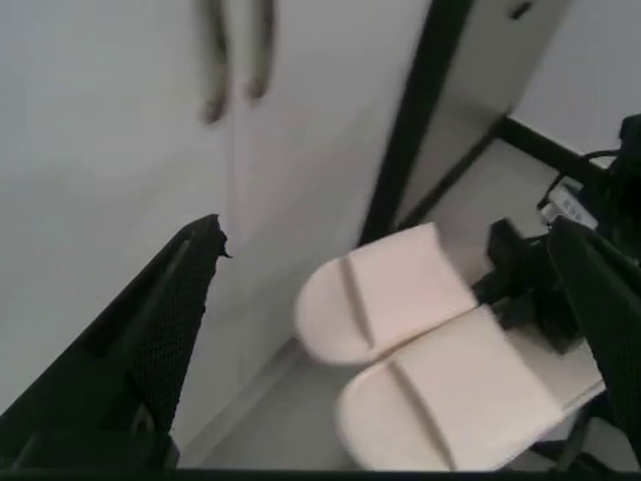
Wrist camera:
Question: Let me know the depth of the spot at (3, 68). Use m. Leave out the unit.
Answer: 0.156

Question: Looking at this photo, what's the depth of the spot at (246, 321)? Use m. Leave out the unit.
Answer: 0.377

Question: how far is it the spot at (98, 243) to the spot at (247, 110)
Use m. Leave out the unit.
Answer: 0.114

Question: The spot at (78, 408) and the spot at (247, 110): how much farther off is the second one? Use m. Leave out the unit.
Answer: 0.196

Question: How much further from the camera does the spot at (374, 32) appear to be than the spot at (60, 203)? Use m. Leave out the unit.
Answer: 0.172

